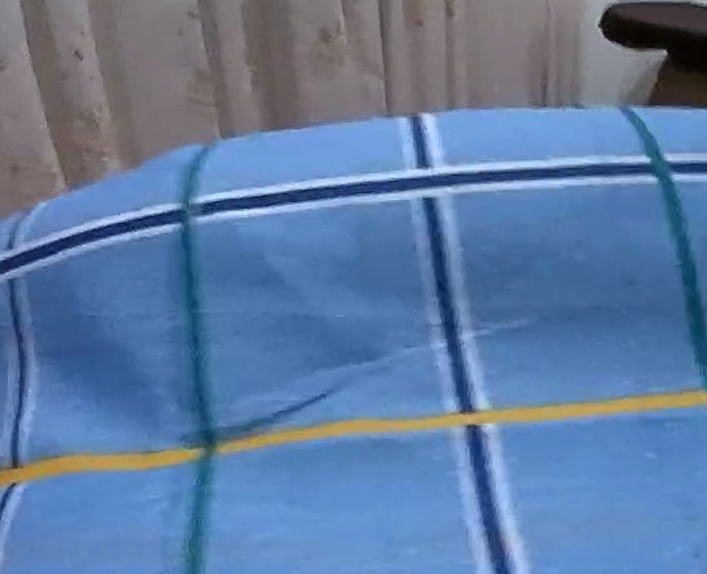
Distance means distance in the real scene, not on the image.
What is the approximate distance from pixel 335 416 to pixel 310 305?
0.04 meters

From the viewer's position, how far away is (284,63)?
1.19 meters

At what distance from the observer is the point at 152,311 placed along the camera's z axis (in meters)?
0.21

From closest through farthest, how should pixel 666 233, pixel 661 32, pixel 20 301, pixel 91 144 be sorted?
pixel 666 233 < pixel 20 301 < pixel 91 144 < pixel 661 32

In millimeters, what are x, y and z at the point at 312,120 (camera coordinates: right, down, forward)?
(-86, -310, 1240)

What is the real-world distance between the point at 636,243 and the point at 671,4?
2111 millimetres

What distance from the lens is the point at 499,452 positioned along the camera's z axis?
6.94 inches

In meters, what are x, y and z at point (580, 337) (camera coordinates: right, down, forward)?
(0.068, 0.014, 0.197)

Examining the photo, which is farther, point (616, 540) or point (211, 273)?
point (211, 273)

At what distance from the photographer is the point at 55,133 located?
861 mm

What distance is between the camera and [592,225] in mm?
202

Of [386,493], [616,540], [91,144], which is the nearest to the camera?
[616,540]

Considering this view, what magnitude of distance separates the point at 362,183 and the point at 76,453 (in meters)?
0.13

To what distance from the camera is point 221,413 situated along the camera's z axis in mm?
201

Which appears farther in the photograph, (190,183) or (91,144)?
(91,144)

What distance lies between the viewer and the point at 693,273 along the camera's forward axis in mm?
195

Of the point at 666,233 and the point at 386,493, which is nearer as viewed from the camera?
the point at 386,493

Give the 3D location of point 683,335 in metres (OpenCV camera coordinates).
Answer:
(0.102, 0.013, 0.192)

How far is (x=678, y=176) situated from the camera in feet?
0.67

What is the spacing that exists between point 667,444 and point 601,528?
36 millimetres

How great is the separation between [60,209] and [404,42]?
4.352 ft

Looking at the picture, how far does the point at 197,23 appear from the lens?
0.98 metres

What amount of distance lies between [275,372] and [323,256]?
38mm
